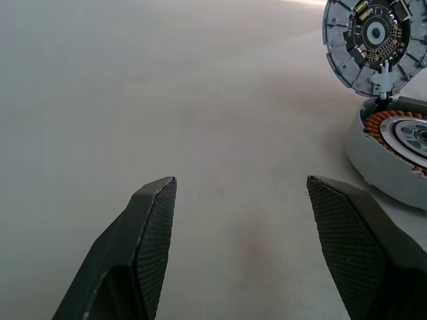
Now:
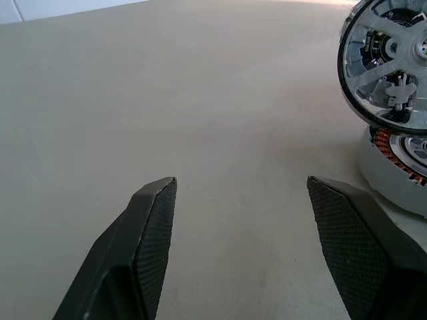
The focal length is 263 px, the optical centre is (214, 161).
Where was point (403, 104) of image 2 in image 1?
[387, 92]
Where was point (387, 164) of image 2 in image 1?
[383, 154]
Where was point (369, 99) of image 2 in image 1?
[355, 87]
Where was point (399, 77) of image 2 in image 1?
[381, 64]
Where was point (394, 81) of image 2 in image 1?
[377, 68]
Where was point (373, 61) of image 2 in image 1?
[356, 47]
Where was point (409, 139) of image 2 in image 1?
[400, 127]
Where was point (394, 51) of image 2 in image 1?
[375, 37]
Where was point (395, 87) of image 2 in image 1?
[378, 75]
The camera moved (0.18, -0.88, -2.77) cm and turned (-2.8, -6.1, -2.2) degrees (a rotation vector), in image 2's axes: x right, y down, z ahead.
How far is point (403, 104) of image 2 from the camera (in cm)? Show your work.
Same point in image 1: (387, 92)
Lens distortion: too large to triangulate
Estimated depth ≈ 19.0 cm
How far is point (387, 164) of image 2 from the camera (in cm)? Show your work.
Same point in image 1: (383, 154)
Lens distortion: small
With the camera's turn undone = (383, 154) rotated by (2.8, 6.1, 2.2) degrees = (426, 148)
Parallax in x = 426 − 387 = 39 px
Pixels from centre = 426 − 214 = 212 px
Depth = (focal length × move right − pixels from centre × move ahead) ÷ parallax = (263 × 0.18 − 212 × (-2.77)) ÷ 39 = (47.34 − (-587.24)) ÷ 39 = 634.58 ÷ 39 = 16.3 cm
